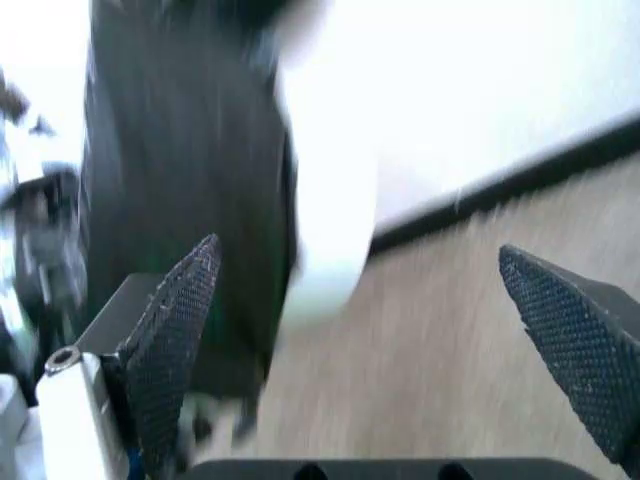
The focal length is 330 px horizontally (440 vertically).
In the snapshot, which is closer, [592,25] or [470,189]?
[592,25]

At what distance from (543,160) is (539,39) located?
0.148 m

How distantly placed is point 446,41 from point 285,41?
0.255 meters

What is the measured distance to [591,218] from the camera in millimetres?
464

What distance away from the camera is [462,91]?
0.507m

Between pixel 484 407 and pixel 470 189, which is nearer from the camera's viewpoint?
pixel 484 407

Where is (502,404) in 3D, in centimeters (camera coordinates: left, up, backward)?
(-23.4, -15.1, -39.7)

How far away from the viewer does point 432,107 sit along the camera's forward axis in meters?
0.531

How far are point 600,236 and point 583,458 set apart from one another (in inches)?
9.46

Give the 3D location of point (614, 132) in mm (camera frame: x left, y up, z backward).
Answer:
(-449, 122, -476)

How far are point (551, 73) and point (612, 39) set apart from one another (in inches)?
2.67

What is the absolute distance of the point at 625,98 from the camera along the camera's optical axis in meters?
0.454

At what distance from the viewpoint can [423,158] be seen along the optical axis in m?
0.581

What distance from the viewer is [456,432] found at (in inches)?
16.16

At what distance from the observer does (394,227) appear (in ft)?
2.195

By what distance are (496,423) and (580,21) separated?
1.342 feet

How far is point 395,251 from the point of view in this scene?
2.242 feet

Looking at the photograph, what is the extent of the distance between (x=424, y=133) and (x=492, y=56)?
12.9cm

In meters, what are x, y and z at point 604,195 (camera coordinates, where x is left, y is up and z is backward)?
(-0.429, 0.051, -0.471)

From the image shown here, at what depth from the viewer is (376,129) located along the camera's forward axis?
1.889ft
